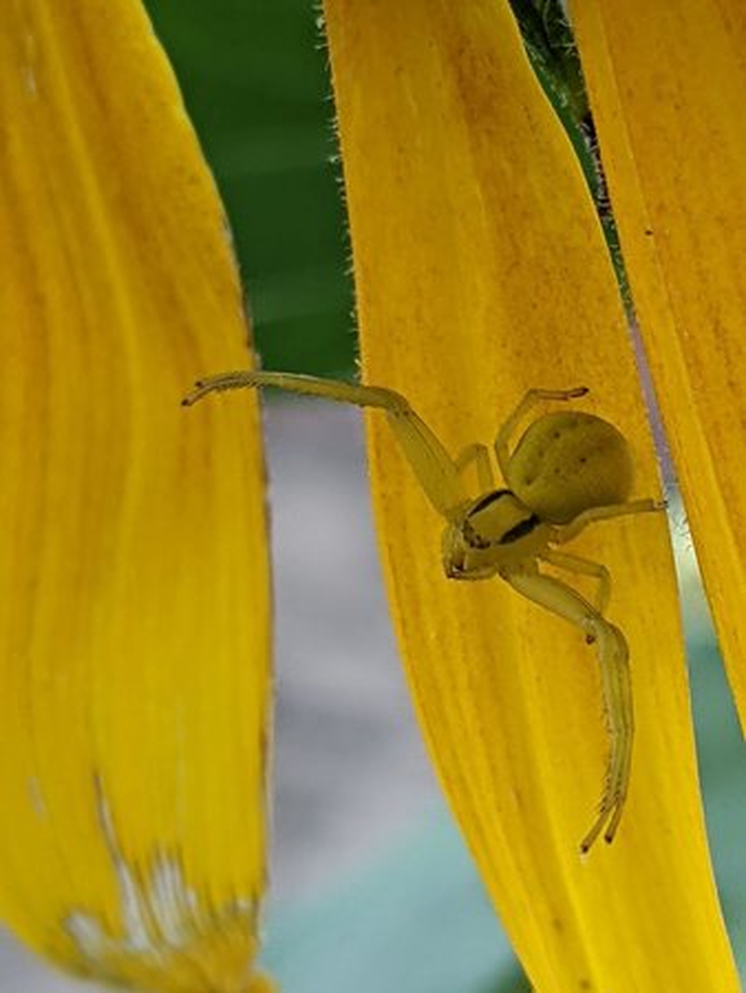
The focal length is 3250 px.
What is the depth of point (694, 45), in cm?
11.3
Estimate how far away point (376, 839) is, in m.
0.136
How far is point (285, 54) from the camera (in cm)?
12.3
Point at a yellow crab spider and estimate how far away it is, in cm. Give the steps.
Location: (519, 524)
Opposite edges: (290, 374), (630, 766)
Size in pixels = sqrt((630 - 290)**2 + (766 - 374)**2) = 519 px
Actual size ~ 1.9 cm
Distance = focal length * actual size / size in pixels = 3250 * 1.9 / 519 = 11.9 cm
